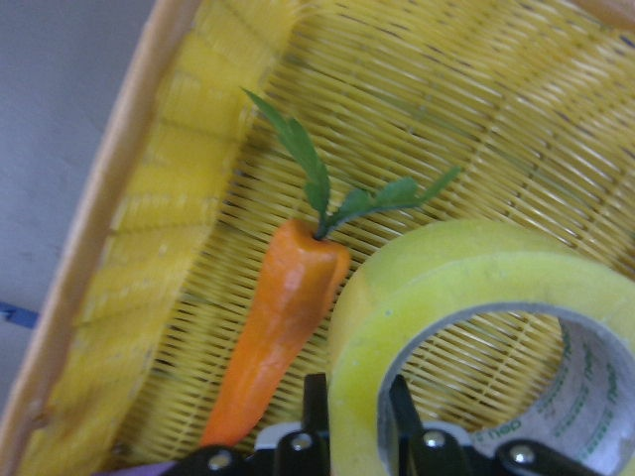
Prompt: Which is nearer to the camera, would you say: the spot at (423, 322) or the spot at (213, 17)?
Response: the spot at (423, 322)

Prompt: From where this photo was taken, how far away is the spot at (467, 162)?
Response: 0.23 meters

Prompt: How far is the spot at (263, 396) from where the picture was taken?
Response: 0.22 meters

Prompt: Compute the depth of the spot at (533, 157) in camera coordinates.
Response: 0.23 meters

Prompt: Please estimate how far the spot at (263, 396) lies from the spot at (213, 17).
Response: 0.17 meters

Prompt: Give the depth of the spot at (455, 388) relative to the camera.
Response: 0.25 meters

Prompt: what is distance of the spot at (273, 413) to the camera
Response: 0.25 meters

